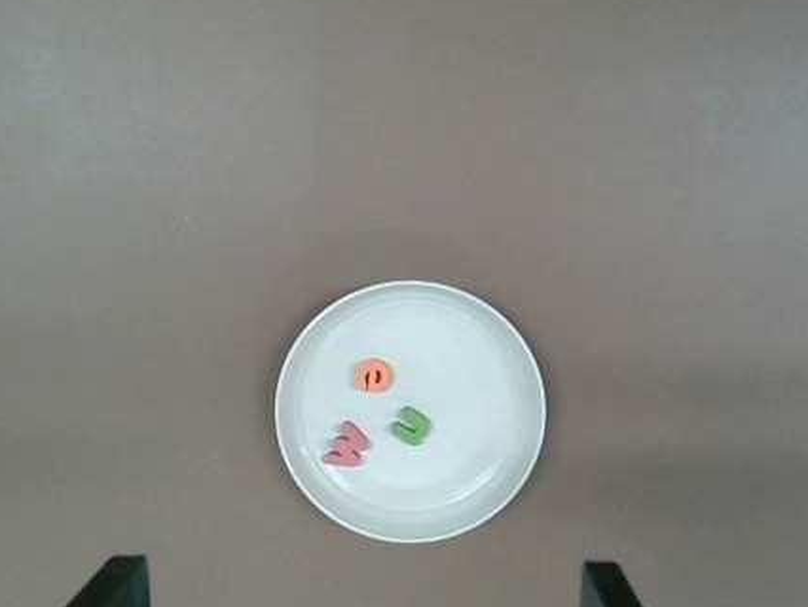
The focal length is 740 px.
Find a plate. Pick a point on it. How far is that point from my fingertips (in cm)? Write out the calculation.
Where the fingertips would meet: at (371, 577), depth ≈ 16.4 cm
Plate: at (463, 368), depth ≈ 55.2 cm
Ahead = object depth - fingertip depth = 55.2 - 16.4 = 38.8 cm
Right of the fingertips ≈ 4.3 cm
Down from the fingertips ≈ -1.6 cm
Distance = sqrt(ahead^2 + right^2 + down^2) = sqrt(38.8^2 + 4.3^2 + (-1.6)^2) = 39.1 cm
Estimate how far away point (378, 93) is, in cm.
52.8
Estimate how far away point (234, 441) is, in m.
0.565
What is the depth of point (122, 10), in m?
0.520
